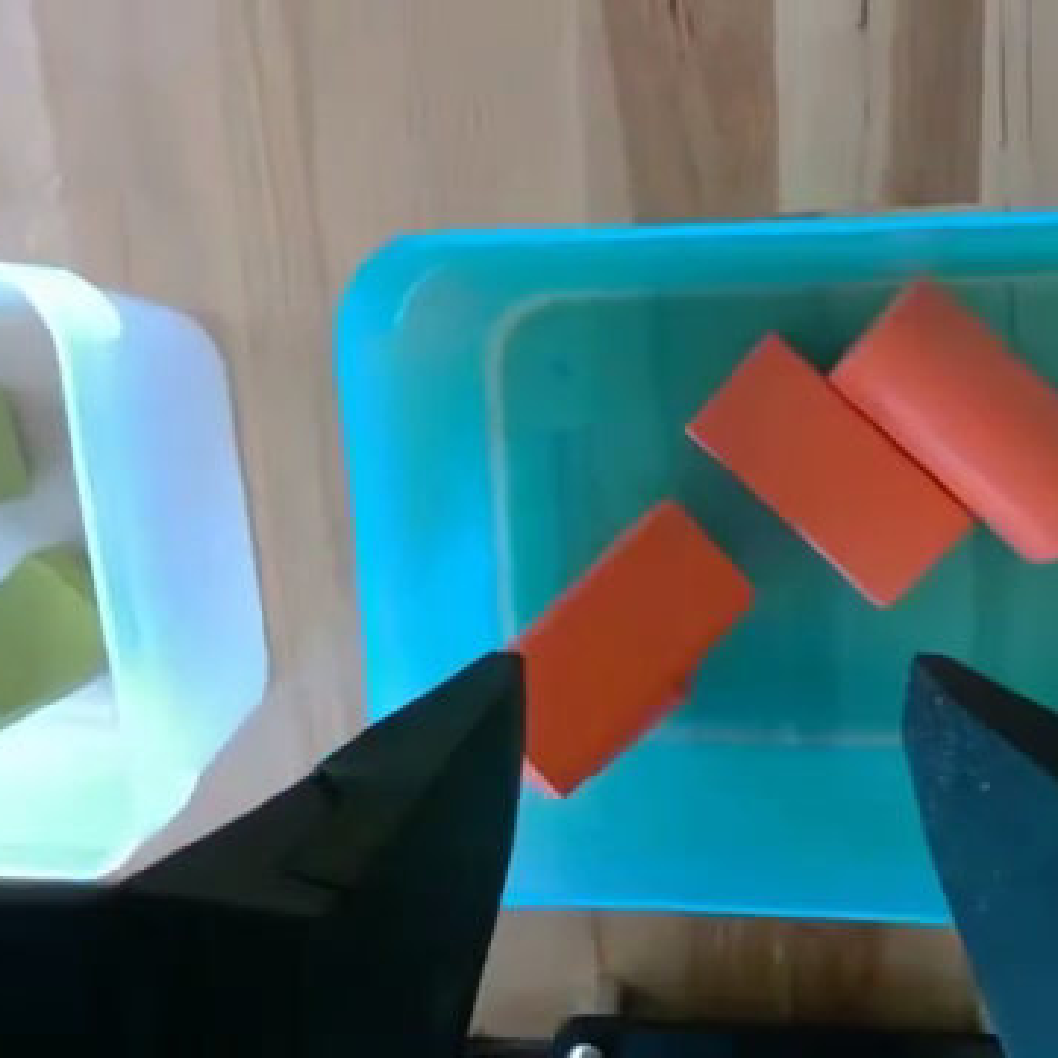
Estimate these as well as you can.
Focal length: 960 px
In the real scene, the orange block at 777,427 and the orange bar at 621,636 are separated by 2 inches, point to point.
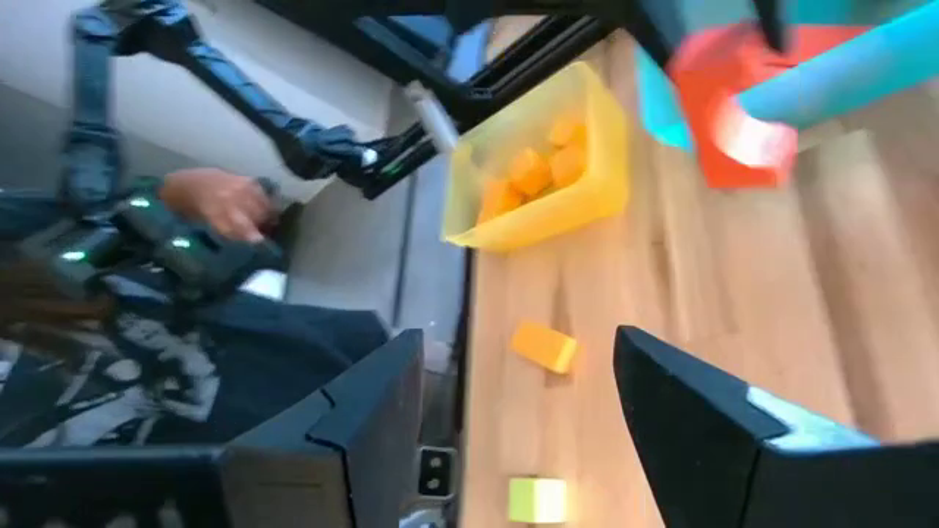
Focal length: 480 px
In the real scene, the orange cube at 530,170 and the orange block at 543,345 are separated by 7 inches, point to point.
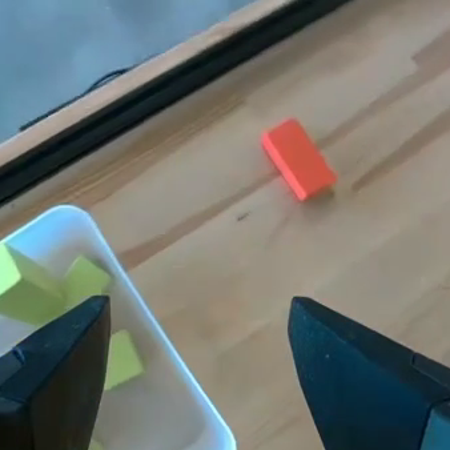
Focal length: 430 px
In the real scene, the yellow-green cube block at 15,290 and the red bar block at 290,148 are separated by 9 inches, point to point.
